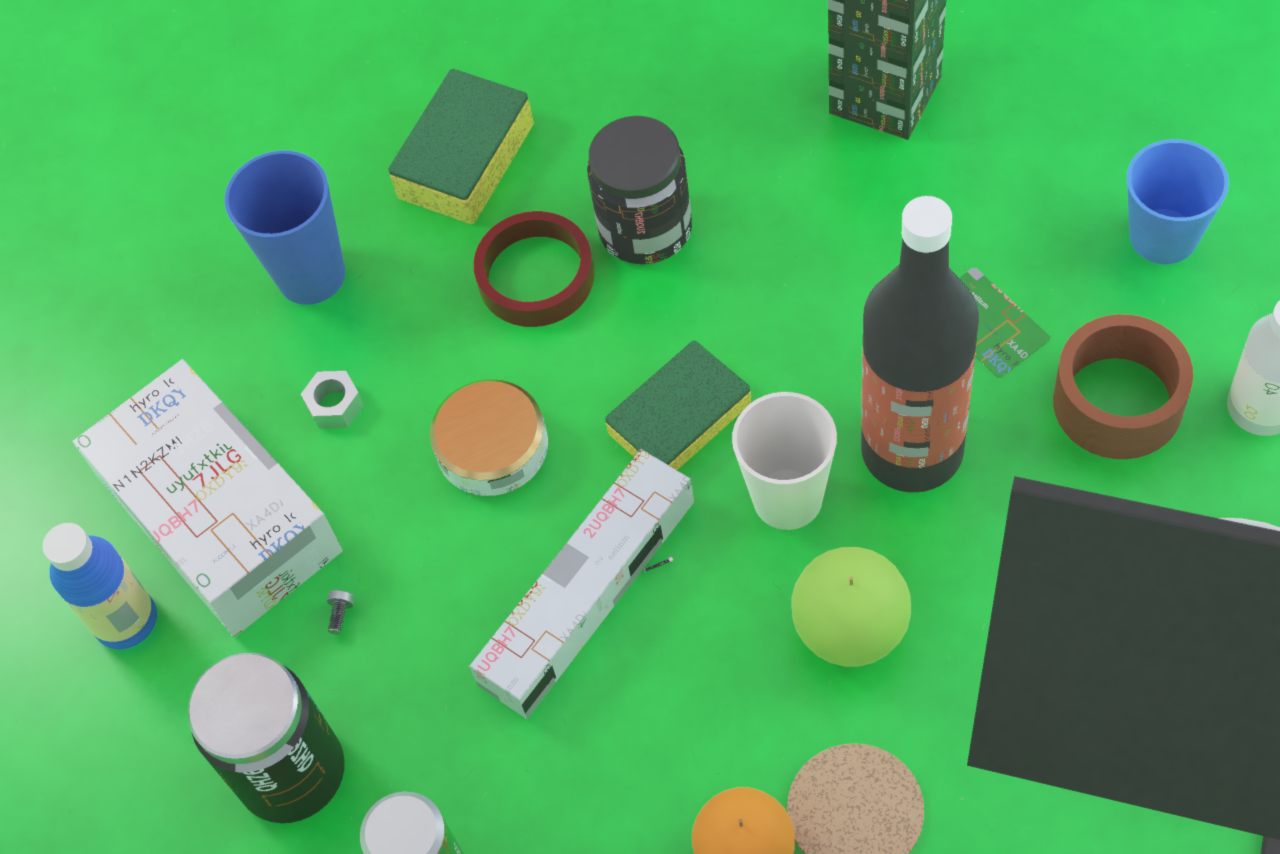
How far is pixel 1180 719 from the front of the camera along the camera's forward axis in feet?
3.562

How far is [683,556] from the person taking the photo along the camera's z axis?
1.471 meters

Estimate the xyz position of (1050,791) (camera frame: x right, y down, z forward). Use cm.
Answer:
(27.7, 24.6, 136.4)

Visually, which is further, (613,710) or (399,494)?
(399,494)

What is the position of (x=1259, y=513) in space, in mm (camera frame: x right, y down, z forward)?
(444, 62, 1447)

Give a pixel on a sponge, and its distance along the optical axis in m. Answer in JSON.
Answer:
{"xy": [679, 407], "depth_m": 1.502}

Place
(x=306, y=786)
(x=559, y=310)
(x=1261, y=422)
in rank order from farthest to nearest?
(x=559, y=310) > (x=1261, y=422) > (x=306, y=786)

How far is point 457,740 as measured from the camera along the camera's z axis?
4.655ft

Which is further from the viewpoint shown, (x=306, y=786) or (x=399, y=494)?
(x=399, y=494)

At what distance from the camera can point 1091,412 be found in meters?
1.444

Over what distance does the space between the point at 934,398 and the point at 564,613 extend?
0.298 metres

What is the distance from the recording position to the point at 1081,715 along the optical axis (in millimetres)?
1120

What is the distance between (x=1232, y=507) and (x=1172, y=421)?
76mm

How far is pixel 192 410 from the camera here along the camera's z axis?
58.74 inches

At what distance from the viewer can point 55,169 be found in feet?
5.552

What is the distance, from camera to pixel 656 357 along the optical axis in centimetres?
155.3

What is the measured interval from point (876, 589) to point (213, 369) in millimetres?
562

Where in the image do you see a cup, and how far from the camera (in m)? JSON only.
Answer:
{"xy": [283, 206], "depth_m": 1.583}

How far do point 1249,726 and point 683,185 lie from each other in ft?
2.126
